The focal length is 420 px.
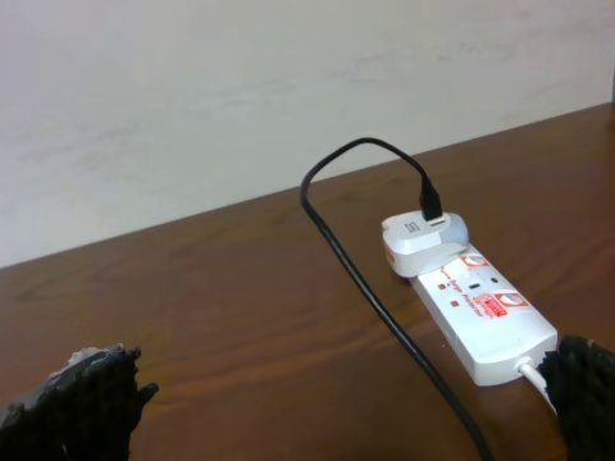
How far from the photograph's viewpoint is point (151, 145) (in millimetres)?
565

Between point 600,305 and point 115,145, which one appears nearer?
point 600,305

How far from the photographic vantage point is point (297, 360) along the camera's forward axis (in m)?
0.329

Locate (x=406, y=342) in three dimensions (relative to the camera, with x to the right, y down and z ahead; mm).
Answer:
(76, 85, 312)

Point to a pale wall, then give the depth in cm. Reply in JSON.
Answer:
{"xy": [247, 90], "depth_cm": 54.8}

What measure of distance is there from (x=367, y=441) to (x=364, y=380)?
46 mm

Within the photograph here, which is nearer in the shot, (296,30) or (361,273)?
(361,273)

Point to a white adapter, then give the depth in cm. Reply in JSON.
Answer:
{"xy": [420, 237], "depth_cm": 34.7}

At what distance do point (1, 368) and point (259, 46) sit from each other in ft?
1.472

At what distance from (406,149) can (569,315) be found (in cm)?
37.3

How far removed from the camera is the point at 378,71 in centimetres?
55.8

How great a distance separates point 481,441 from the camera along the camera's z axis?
233mm

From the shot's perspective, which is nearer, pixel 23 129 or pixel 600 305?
pixel 600 305

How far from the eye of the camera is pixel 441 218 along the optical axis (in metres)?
0.357

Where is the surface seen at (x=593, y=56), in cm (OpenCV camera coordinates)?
(43.0, -26.1, 59.1)

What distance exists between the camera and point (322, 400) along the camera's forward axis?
0.291 meters

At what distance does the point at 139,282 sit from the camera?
0.493 m

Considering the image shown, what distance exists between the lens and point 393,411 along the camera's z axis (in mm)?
269

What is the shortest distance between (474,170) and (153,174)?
0.435 meters

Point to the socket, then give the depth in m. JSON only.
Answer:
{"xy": [484, 307], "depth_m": 0.293}
